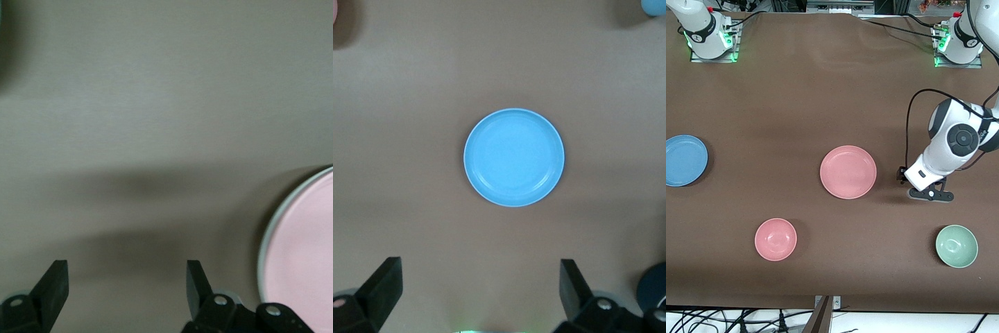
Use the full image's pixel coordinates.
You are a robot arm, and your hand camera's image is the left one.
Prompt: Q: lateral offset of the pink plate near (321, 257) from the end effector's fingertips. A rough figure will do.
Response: 19 cm to the right.

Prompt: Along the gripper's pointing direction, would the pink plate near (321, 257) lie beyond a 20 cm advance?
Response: No.

